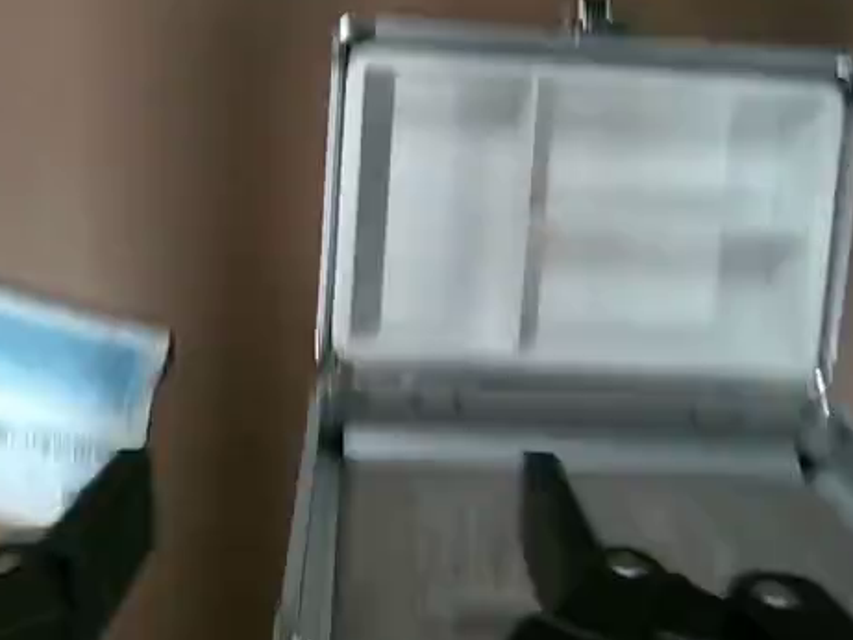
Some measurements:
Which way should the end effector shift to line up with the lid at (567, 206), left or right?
right
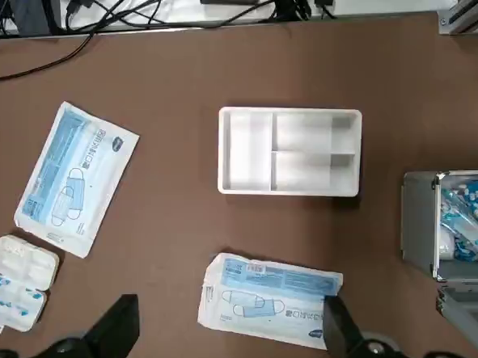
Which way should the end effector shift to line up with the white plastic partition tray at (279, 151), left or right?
right
